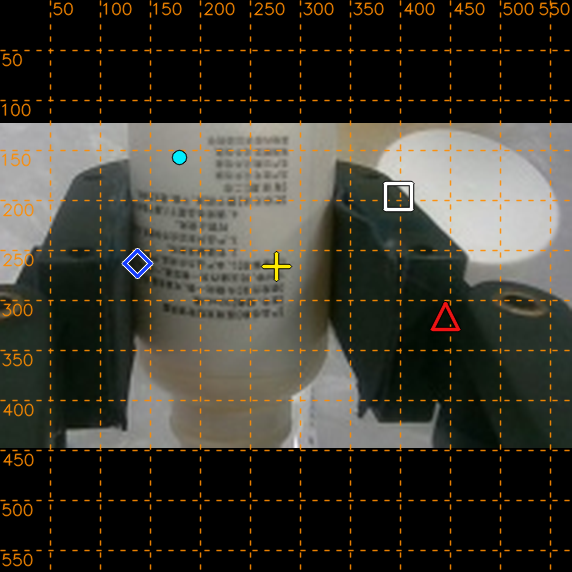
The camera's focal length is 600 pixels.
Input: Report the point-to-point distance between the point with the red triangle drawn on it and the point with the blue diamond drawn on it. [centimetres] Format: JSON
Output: {"result_cm": 4.7}
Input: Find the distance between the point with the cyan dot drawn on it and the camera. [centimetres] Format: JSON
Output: {"result_cm": 8.9}
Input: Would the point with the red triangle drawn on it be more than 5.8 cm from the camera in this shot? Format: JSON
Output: {"result": true}
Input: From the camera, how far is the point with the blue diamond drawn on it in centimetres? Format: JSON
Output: {"result_cm": 9.6}
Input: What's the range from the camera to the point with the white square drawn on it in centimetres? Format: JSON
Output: {"result_cm": 10.1}
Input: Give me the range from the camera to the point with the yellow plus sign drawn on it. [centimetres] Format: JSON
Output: {"result_cm": 9.3}
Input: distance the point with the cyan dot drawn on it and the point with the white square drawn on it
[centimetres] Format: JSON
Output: {"result_cm": 3.6}
